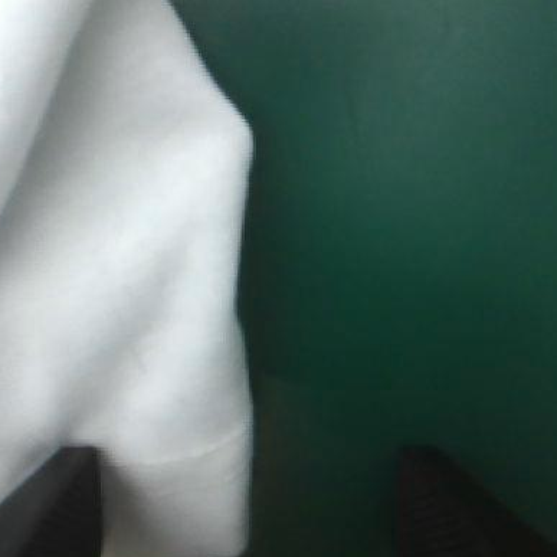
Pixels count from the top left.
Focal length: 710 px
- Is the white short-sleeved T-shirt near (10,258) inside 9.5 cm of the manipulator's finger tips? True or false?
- True
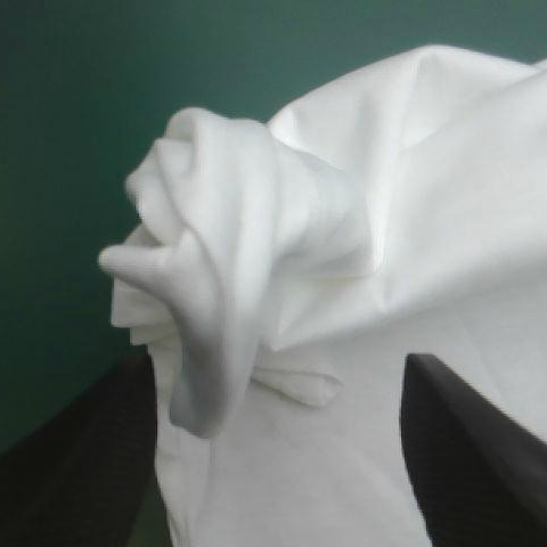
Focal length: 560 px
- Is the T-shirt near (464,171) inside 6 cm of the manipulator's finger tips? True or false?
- False
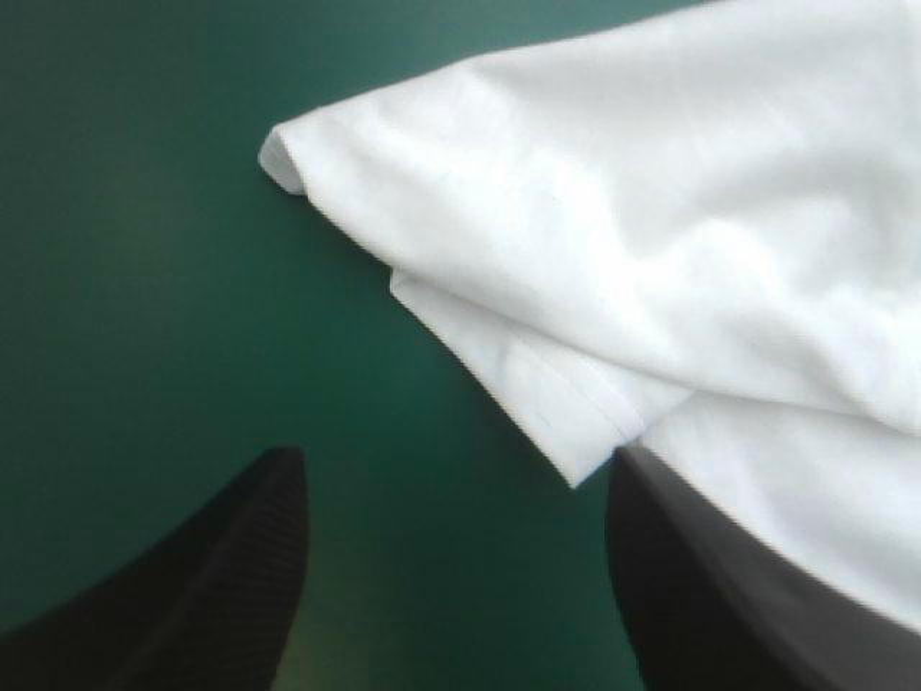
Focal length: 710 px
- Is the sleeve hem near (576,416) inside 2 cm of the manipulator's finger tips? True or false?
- False
